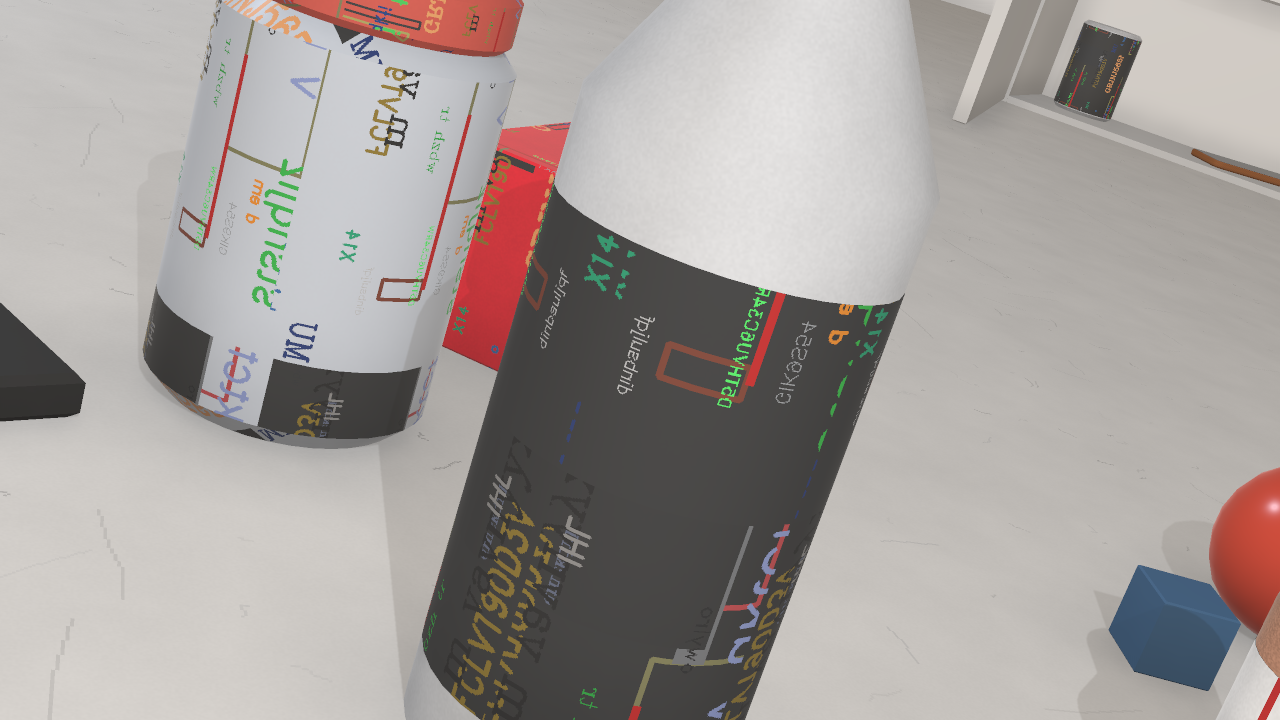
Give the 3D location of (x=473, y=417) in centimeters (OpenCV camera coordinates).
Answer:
(-4.9, 1.7, 45.2)

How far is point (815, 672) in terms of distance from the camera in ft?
1.209

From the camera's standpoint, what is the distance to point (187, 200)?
38.5cm

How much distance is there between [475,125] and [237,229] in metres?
0.063

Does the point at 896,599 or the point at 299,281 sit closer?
the point at 299,281

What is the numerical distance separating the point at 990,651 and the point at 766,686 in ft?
0.273

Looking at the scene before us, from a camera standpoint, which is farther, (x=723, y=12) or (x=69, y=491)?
(x=69, y=491)

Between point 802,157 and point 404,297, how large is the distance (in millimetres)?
169

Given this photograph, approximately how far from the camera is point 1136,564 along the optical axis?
0.504m

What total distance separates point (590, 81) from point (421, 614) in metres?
0.133

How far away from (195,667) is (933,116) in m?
1.299

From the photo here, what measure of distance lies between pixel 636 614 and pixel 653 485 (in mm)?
24

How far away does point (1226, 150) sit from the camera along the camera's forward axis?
76.81 inches

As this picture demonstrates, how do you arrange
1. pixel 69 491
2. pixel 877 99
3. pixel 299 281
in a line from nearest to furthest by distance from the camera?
pixel 877 99 < pixel 69 491 < pixel 299 281

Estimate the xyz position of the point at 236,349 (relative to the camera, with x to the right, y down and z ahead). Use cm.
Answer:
(-10.0, -0.3, 38.2)

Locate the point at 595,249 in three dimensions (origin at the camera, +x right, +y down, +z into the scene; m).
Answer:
(-0.007, -0.018, 0.256)

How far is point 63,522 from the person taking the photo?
1.082 feet

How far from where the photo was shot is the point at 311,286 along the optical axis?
37.7cm

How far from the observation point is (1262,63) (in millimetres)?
1917

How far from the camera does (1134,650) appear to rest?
426 mm

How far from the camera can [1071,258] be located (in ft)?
3.277

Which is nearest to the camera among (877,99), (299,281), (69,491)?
(877,99)

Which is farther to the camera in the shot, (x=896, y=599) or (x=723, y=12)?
(x=896, y=599)
